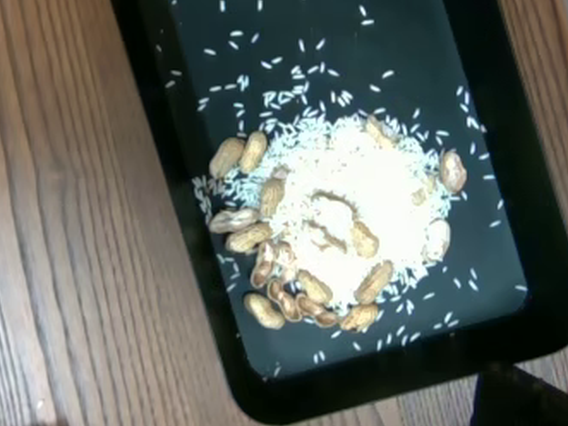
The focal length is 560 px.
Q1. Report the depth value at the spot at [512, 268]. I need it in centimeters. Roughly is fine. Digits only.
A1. 34

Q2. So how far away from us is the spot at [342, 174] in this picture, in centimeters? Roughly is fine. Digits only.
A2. 32

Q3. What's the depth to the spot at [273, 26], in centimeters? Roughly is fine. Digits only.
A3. 32

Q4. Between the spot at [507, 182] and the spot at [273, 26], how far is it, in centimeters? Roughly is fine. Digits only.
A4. 16

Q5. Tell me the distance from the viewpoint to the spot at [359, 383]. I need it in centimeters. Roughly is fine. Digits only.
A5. 33

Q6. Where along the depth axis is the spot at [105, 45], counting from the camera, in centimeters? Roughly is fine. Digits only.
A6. 32

